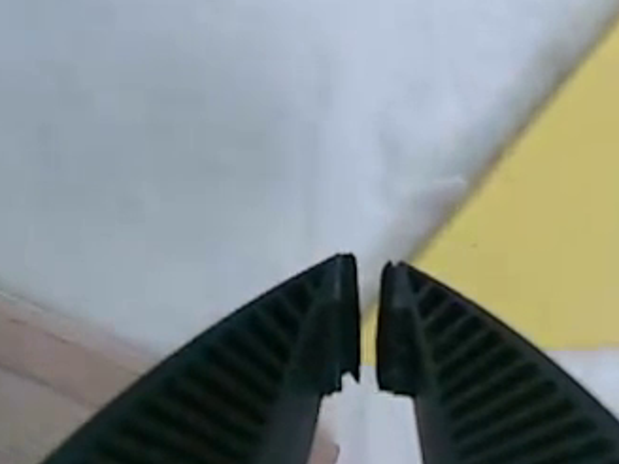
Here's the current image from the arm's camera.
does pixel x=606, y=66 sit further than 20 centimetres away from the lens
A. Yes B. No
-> B
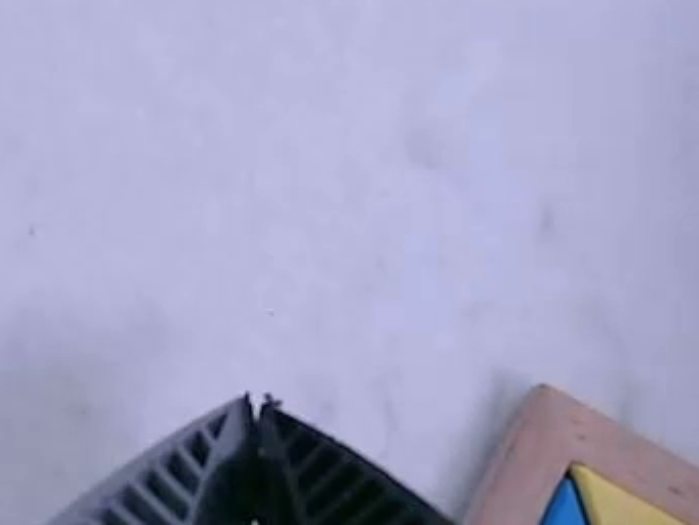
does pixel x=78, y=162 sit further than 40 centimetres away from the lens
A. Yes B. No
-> B
